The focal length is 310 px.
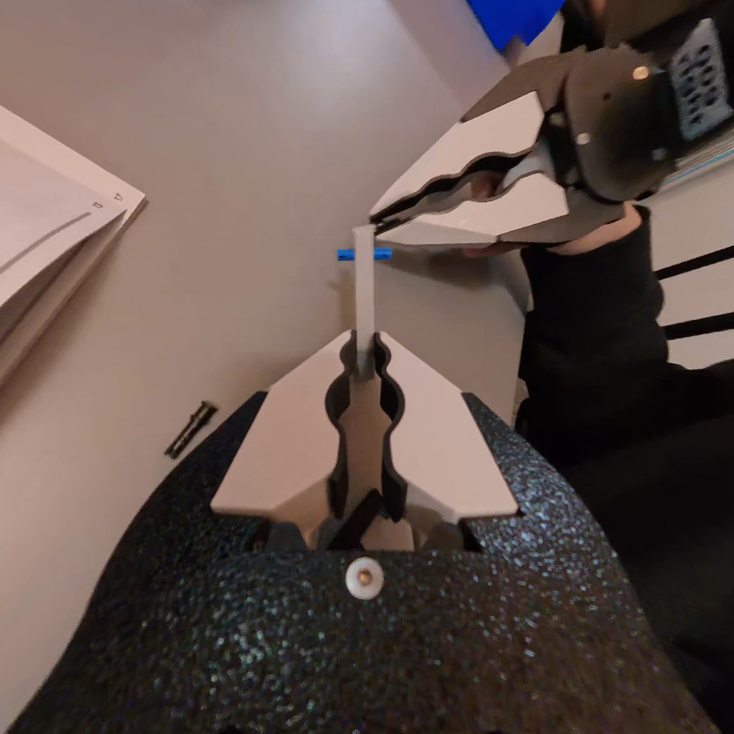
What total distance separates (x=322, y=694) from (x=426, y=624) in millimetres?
16

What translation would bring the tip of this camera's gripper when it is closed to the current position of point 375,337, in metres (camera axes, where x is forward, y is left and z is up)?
(-0.019, -0.004, -0.002)

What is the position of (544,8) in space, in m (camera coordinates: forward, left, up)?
(0.331, -0.191, 0.385)

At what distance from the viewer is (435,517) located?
66 mm

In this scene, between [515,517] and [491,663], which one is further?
[515,517]

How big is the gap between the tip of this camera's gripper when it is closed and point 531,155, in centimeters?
14.6

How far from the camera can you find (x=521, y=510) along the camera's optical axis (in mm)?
64

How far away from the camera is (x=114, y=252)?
12.3 cm

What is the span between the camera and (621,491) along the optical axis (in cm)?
22.4

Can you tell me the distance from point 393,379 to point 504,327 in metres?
0.213

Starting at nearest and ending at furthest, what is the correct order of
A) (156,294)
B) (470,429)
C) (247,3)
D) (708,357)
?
(470,429), (156,294), (247,3), (708,357)

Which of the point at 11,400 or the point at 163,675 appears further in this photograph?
the point at 11,400

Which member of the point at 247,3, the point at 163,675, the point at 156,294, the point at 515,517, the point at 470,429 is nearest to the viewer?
the point at 163,675

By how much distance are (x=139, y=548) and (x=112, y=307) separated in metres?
0.101

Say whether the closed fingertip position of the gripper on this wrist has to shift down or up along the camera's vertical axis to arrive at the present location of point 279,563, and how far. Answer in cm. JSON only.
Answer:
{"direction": "down", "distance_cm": 4.7}

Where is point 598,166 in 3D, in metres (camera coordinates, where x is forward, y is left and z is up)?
(0.160, -0.120, 0.104)

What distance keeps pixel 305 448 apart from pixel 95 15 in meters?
0.205

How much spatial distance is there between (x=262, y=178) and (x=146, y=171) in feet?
0.172

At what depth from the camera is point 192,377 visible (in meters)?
0.131

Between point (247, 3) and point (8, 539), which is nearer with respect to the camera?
point (8, 539)

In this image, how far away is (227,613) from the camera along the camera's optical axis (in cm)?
4.6

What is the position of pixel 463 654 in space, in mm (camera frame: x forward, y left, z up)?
(42, -13, -39)

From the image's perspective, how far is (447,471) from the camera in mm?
72

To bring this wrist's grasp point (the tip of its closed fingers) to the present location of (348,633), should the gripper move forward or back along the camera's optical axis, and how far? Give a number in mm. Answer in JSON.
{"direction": "back", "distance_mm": 109}

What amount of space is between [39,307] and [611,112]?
265 mm

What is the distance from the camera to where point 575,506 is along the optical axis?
0.214 feet

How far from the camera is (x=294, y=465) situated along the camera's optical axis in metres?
0.073
